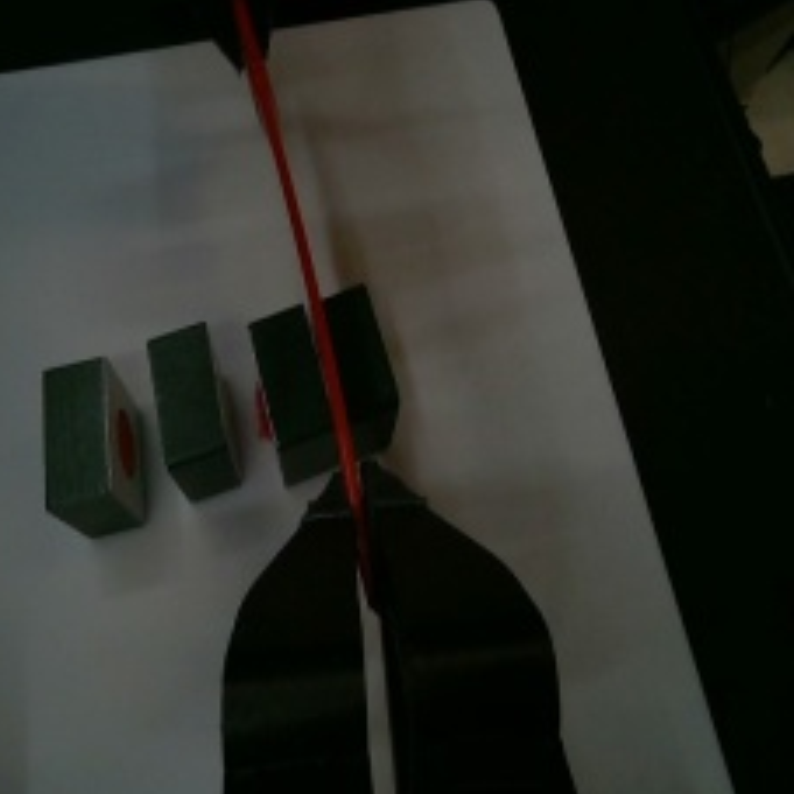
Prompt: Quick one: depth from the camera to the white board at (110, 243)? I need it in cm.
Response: Close to 22.8 centimetres.

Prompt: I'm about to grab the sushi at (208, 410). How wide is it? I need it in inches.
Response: 0.9 inches, roughly.

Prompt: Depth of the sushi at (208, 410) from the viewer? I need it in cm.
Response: It's roughly 17.2 centimetres from the lens.

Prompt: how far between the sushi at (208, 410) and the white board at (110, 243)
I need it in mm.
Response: That's roughly 96 millimetres.

